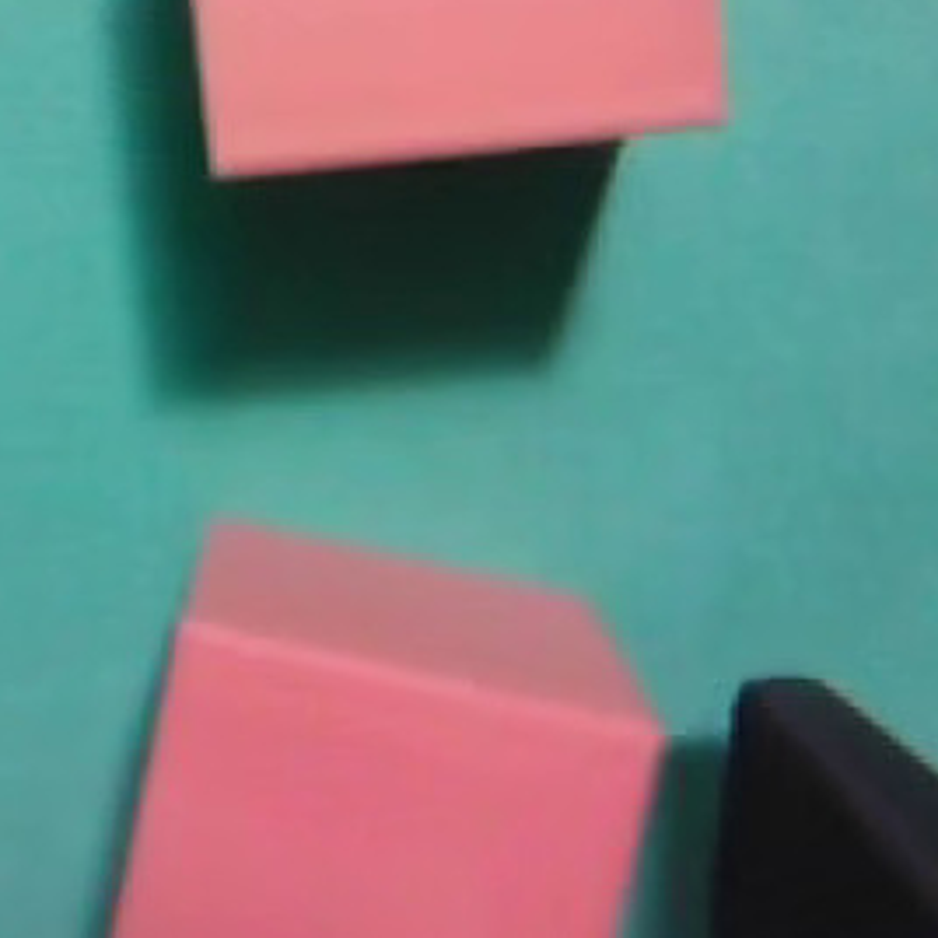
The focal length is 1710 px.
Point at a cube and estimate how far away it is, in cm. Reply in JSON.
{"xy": [404, 754], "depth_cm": 10.9}
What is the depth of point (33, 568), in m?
0.140
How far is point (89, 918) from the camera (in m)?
0.145
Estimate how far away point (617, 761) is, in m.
0.108
